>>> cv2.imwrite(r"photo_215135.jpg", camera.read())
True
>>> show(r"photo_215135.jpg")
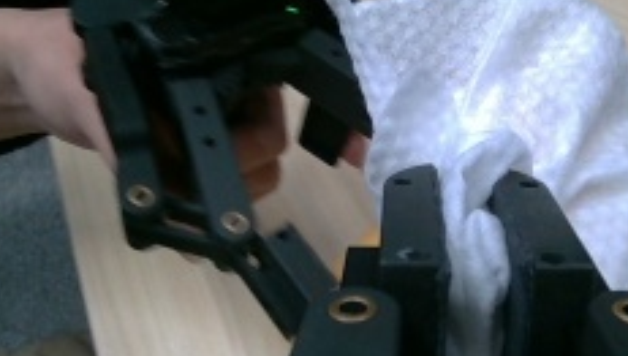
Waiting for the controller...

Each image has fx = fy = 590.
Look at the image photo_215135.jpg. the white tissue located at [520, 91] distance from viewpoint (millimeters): 102
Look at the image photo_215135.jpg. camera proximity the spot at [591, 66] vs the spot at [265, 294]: spot at [591, 66]
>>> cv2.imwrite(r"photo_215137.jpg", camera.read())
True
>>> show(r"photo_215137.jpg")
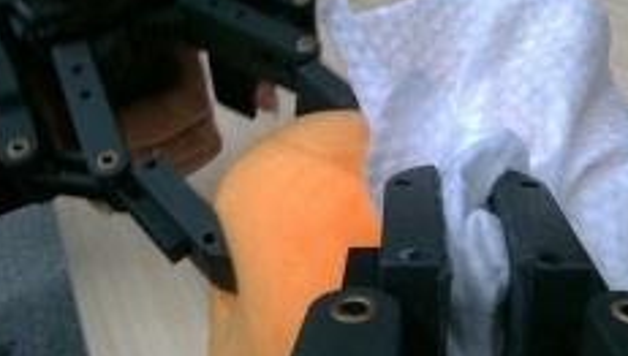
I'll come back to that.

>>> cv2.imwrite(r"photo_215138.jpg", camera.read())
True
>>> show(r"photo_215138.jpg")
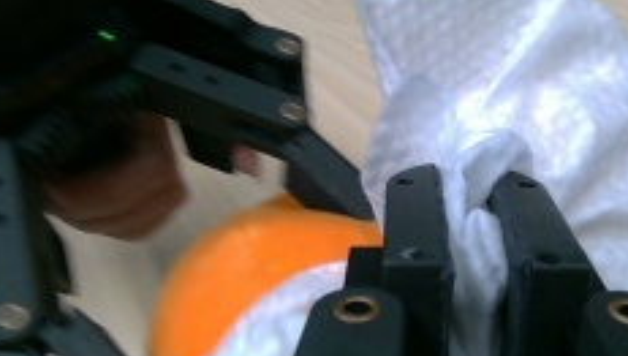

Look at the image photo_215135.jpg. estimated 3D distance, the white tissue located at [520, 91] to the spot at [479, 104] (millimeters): 8
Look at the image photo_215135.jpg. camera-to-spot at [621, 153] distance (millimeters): 99
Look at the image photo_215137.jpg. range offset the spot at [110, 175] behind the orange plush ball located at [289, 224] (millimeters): 53
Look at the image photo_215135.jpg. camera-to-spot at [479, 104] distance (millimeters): 103
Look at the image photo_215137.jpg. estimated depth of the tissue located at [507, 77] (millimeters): 106
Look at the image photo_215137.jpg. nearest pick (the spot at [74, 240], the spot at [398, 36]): spot at [398, 36]
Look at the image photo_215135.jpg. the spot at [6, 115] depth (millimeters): 265
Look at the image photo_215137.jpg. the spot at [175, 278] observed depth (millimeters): 319
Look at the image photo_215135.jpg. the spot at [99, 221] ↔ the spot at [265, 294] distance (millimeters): 210
